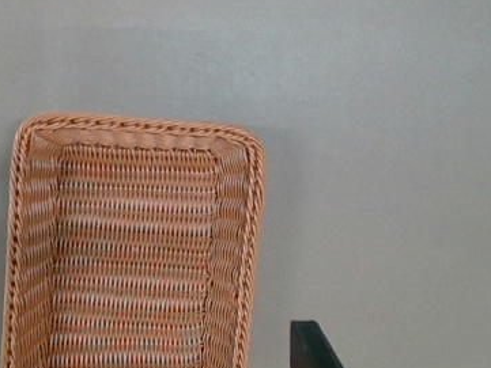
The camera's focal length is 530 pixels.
Can you see if the basket @ <135, 212> is left of the fingertips?
Yes
After going 1 metre forward, am I still short of the basket @ <135, 212>?
No
